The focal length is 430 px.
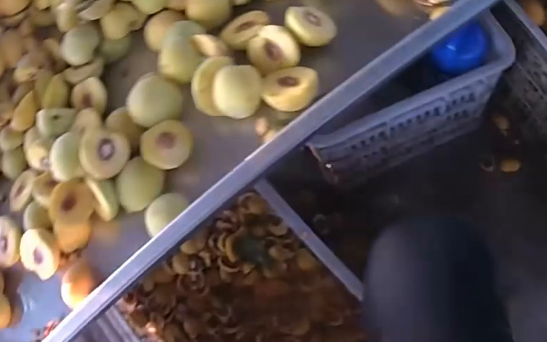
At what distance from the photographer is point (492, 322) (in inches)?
13.84

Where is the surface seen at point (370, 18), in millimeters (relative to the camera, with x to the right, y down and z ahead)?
(122, -203, 530)

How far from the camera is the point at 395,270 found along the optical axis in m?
0.371

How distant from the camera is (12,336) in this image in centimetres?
53.0

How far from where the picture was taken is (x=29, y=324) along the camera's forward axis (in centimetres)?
52.7

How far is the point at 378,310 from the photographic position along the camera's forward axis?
1.229 ft

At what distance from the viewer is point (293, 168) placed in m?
0.837

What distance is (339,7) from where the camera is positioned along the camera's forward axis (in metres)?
0.544

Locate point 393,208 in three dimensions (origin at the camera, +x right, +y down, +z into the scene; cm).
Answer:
(23.7, 7.4, 82.4)

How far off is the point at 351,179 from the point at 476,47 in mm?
348

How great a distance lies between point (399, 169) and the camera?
2.652 feet

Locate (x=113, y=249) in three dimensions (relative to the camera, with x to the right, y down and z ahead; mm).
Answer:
(-213, 98, 530)

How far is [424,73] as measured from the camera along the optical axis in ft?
2.139
